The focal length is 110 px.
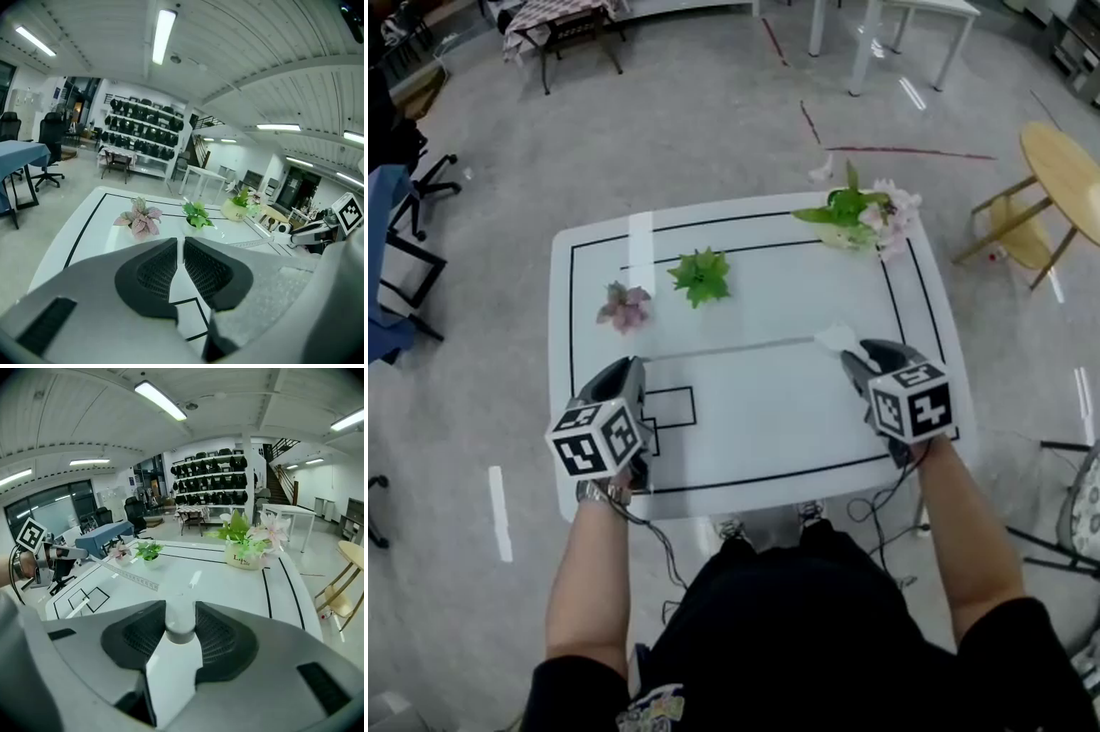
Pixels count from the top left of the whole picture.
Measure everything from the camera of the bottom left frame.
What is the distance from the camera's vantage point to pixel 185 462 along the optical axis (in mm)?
2402

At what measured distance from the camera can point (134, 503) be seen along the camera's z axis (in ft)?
7.544

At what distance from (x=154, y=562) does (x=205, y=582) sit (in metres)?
0.172

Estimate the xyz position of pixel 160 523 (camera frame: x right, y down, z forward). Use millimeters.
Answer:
(-872, -1043, 4188)

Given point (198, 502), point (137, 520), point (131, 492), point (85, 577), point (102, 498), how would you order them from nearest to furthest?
1. point (85, 577)
2. point (137, 520)
3. point (198, 502)
4. point (102, 498)
5. point (131, 492)

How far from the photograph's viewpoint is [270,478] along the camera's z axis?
146.36 inches

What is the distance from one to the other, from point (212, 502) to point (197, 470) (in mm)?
969

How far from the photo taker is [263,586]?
0.234 meters

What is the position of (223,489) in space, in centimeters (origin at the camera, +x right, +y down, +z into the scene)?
(107.3, -156.6, 244.0)

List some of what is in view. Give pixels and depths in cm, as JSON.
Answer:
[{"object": "flower pot", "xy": [243, 555], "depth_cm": 23.2}]

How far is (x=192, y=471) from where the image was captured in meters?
2.487

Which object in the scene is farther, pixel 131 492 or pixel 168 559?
pixel 131 492

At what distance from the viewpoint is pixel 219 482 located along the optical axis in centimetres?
239.7

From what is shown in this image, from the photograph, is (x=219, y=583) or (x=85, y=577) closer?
(x=219, y=583)

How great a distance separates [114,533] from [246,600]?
1750mm

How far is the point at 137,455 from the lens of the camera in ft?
9.438

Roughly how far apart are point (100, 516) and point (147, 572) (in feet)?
10.459

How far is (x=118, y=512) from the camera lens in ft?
13.643
